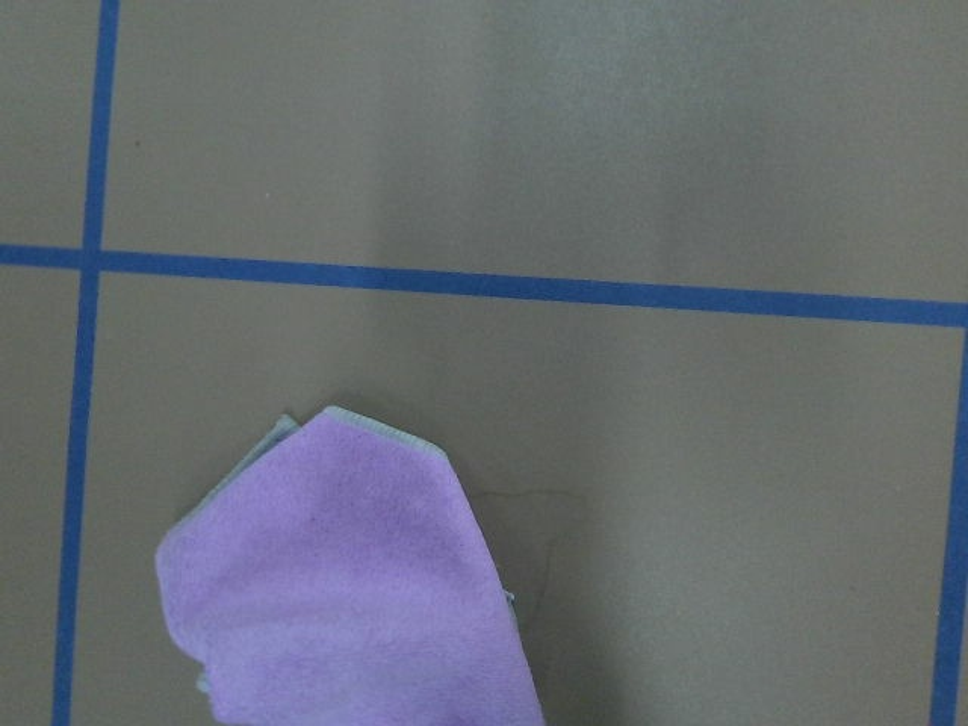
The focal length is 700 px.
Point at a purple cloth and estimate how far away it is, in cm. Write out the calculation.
Position in the image: (330, 589)
Edges: (178, 645), (486, 550)
Size in the image = √((486 - 178)² + (645 - 550)²) = 322 px
Real size ≈ 12.6 cm
Depth = focal length × real size / size in the image = 700 × 12.6 / 322 = 27.4 cm
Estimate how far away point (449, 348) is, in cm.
32.0
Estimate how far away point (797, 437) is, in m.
0.30
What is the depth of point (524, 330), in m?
0.32
